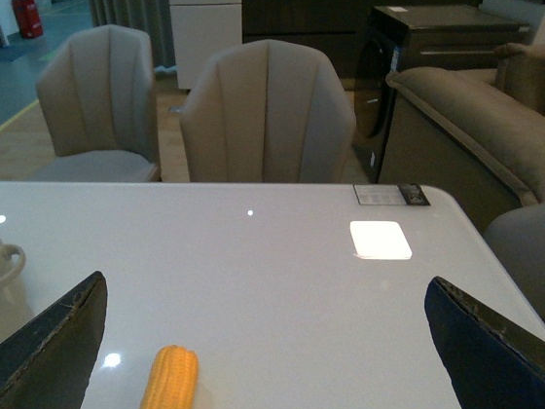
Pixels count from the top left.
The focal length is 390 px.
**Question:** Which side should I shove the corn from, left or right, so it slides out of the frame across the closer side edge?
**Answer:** right

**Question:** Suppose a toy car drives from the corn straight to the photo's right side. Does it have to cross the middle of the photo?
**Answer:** yes

